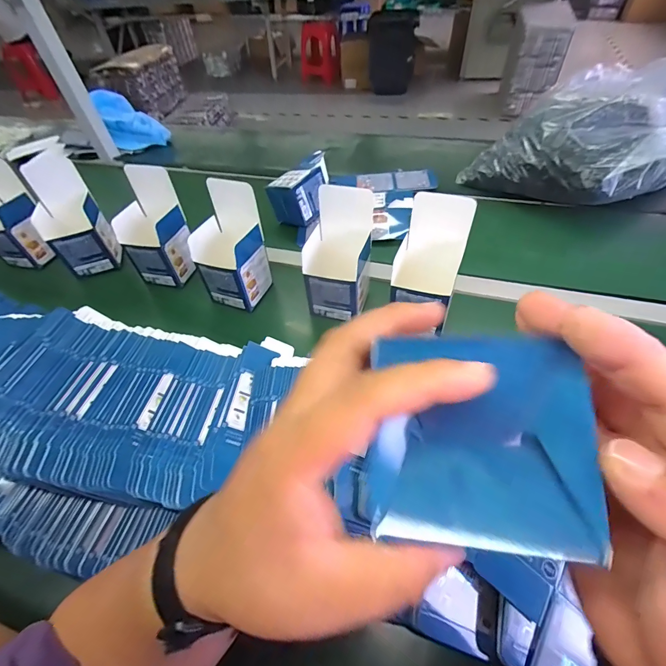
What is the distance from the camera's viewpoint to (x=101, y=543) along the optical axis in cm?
32.1

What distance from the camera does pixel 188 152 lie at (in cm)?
102.7

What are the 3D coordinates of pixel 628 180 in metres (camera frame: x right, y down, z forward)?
(0.512, -0.264, 0.596)

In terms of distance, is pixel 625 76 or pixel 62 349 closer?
pixel 62 349

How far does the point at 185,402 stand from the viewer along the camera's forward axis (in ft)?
1.220

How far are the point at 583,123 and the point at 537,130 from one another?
0.249 ft

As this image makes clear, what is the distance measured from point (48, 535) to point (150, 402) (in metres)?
0.146

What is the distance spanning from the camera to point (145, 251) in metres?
0.597

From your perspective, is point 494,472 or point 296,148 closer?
point 494,472

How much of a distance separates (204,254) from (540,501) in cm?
53.8

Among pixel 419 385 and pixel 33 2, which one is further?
pixel 33 2

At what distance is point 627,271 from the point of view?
72.7 cm

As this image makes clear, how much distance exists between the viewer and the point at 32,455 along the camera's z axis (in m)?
0.315

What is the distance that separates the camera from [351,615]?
128 mm

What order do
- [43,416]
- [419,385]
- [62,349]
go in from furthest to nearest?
[62,349] > [43,416] > [419,385]

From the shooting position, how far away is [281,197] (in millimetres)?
685

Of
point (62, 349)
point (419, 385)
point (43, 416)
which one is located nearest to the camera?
point (419, 385)

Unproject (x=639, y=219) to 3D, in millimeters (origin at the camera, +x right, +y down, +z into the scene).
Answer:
(619, -229, 696)

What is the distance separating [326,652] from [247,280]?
45.8cm

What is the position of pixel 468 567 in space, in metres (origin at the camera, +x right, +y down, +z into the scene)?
(0.121, 0.210, 0.311)

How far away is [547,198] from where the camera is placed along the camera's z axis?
68.5cm

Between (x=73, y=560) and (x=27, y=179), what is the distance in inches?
24.57

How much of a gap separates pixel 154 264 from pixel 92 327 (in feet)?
0.812
